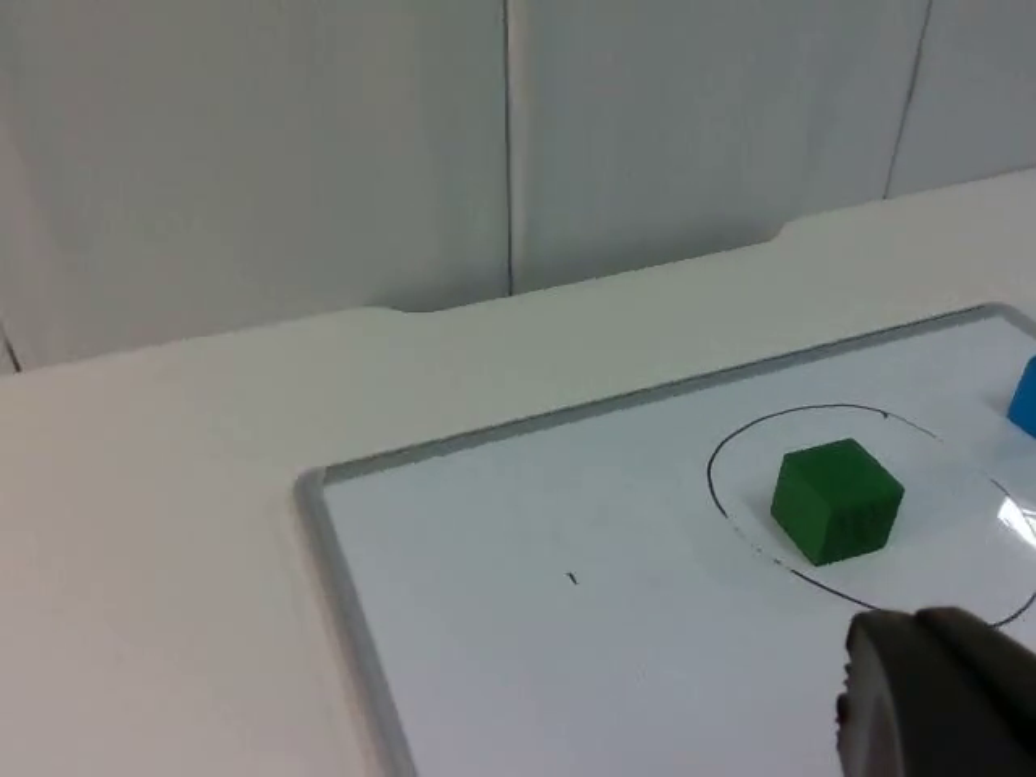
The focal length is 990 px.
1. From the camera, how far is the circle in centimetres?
60.3
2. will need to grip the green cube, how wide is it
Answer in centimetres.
7.5
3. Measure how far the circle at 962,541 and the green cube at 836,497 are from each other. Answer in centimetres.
10.3
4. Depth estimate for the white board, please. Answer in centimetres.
55.7
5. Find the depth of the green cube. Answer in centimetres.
56.0
